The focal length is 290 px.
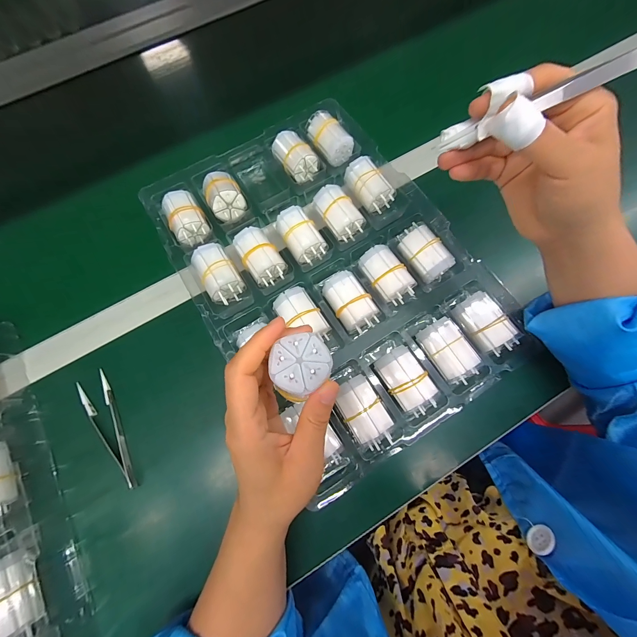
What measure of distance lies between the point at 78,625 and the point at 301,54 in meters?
1.994

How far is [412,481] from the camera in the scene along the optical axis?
415 millimetres

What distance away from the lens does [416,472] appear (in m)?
0.417

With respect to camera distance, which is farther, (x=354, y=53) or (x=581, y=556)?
(x=354, y=53)

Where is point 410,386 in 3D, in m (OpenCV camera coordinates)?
(0.086, 0.063, 0.266)

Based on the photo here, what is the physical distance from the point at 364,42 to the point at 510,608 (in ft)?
6.695

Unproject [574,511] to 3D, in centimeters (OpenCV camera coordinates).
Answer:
(17.7, 13.4, 19.9)

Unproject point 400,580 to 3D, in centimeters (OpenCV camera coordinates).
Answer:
(6.6, 20.9, 23.0)

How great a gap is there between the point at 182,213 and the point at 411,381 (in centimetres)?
30.6

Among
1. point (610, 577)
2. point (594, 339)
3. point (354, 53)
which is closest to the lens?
point (610, 577)

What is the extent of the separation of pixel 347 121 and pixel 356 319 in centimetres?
29.2

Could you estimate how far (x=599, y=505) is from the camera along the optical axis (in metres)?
0.217

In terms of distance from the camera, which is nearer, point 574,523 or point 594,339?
point 574,523

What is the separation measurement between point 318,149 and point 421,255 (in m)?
0.200

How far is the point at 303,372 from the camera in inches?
6.87

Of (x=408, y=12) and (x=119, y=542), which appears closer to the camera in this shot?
(x=119, y=542)

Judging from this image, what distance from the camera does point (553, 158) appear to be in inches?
6.81

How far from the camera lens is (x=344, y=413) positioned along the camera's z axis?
26.6cm

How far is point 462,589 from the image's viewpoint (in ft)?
0.669

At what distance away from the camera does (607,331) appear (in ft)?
0.694

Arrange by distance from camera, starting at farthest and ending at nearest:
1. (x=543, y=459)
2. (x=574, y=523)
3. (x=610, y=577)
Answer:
(x=543, y=459) > (x=574, y=523) > (x=610, y=577)

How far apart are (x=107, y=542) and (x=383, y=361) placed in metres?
0.366

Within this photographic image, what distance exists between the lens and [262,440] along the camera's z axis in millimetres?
170
